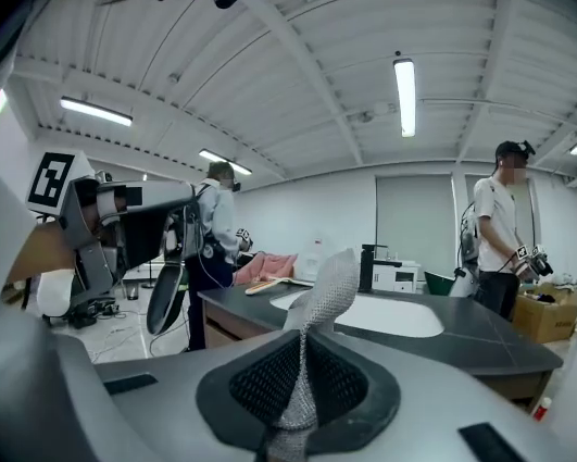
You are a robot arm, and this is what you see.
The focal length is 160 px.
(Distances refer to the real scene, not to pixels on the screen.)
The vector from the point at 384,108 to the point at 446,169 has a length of 2.04 m.
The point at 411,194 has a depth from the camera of 2.67 m.
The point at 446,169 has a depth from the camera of 2.25 m.
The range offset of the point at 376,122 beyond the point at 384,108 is 0.59 m.
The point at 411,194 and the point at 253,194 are 4.07 m apart.
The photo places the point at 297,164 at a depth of 3.73 m.
